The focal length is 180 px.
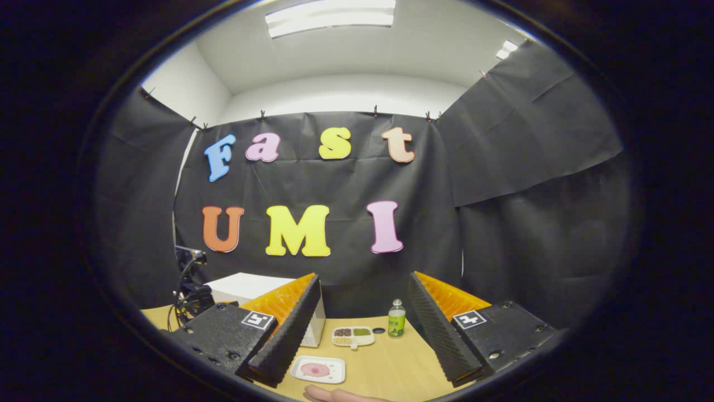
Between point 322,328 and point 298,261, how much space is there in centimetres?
40.3

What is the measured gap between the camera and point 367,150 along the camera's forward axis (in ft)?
3.288

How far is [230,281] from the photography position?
1.811ft

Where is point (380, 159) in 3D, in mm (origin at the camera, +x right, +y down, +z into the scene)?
(124, -293, 983)

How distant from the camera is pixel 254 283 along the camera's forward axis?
582 millimetres

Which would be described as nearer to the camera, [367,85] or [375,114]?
[375,114]

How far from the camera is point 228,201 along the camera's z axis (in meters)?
0.834

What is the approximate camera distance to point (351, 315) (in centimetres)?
75.8

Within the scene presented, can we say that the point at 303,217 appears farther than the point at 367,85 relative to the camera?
No

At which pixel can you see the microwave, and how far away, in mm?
(242, 286), 523 mm

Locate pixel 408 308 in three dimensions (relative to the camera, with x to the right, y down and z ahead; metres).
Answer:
(0.272, 0.635, 0.791)

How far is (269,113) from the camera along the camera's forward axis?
102.1cm

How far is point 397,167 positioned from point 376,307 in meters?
0.882

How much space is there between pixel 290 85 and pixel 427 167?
1.562 m

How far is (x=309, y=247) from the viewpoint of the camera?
0.848 meters

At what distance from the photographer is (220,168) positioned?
0.844m

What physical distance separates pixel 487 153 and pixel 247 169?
130.5cm

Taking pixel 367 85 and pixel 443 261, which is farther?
pixel 367 85
